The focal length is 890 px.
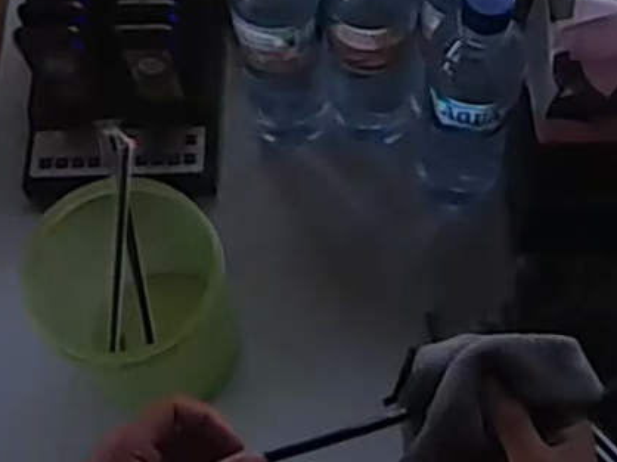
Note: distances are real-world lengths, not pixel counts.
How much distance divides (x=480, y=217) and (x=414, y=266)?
0.068 m

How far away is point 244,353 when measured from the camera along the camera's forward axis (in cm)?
65.6

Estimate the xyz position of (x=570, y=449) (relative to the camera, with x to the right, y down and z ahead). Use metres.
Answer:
(0.146, 0.122, 0.486)

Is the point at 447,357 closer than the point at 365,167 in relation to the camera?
Yes

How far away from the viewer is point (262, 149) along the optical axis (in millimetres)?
744

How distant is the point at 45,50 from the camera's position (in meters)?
0.692

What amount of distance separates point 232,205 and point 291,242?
0.185 feet

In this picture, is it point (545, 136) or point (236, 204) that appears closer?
point (545, 136)

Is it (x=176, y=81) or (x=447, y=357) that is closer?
(x=447, y=357)

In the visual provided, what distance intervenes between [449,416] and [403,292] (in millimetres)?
200

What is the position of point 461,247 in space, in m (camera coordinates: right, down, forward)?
(0.120, 0.013, 0.692)

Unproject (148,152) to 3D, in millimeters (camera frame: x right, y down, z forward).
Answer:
(-125, -61, 721)

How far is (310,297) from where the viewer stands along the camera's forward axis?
68.3 centimetres

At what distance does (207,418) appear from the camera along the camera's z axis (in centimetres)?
48.6

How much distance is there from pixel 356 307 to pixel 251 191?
0.432ft

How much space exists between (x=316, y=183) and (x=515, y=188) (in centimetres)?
16.2

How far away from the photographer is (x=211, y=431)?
1.593 ft

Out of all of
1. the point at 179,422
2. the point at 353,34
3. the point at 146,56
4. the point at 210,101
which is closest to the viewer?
the point at 179,422

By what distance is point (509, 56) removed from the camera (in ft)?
1.949

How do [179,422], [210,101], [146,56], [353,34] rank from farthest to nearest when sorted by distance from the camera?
[210,101], [146,56], [353,34], [179,422]

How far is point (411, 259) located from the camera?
0.691m

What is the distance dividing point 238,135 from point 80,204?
0.696 feet

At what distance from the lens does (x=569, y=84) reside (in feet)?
1.889
